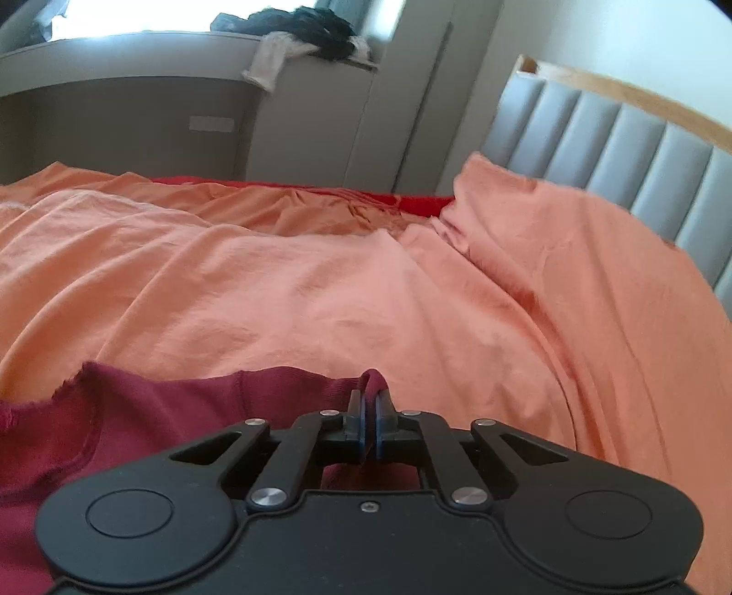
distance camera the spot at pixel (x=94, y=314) 0.209 m
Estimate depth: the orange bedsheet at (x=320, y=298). 0.314 m
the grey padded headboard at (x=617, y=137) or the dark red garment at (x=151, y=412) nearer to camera the dark red garment
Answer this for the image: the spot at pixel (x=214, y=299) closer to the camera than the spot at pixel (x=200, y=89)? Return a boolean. true
